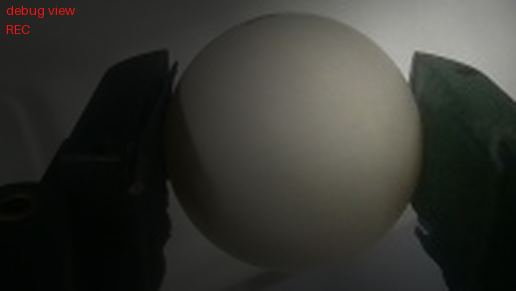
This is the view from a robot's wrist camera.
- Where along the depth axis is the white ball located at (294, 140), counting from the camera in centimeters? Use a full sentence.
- Looking through the camera, the white ball located at (294, 140) is about 8.8 cm away.
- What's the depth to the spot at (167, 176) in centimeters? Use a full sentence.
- Relative to the camera, the spot at (167, 176) sits at a depth of 9.6 cm.
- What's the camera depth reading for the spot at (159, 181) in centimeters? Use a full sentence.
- From where the picture was taken, the spot at (159, 181) is about 9.0 cm away.
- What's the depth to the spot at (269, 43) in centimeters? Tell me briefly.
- The spot at (269, 43) is at a depth of 9.5 cm.
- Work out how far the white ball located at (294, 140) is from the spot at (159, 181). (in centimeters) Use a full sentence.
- The distance separating the white ball located at (294, 140) and the spot at (159, 181) is roughly 2.1 cm.
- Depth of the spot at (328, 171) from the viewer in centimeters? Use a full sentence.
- Along the camera's viewing axis, the spot at (328, 171) is 8.9 cm out.
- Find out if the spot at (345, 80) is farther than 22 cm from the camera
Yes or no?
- No.
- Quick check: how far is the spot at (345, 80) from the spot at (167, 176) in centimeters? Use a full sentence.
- Measured point to point, the spot at (345, 80) and the spot at (167, 176) are 3.1 cm apart.
